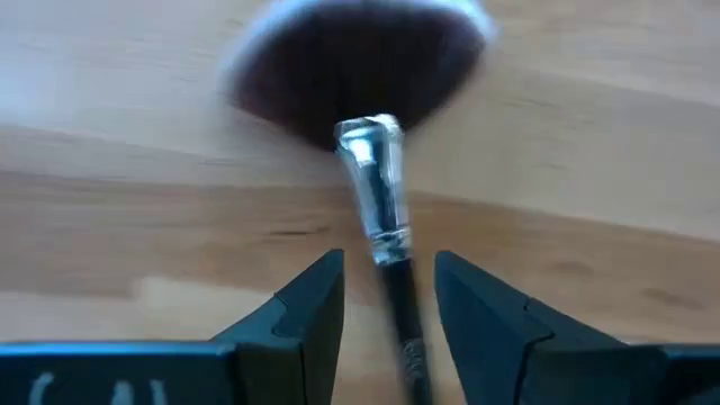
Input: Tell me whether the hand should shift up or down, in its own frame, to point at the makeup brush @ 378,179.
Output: up
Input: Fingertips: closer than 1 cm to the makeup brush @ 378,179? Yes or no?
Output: no
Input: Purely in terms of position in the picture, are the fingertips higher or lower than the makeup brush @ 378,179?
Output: lower
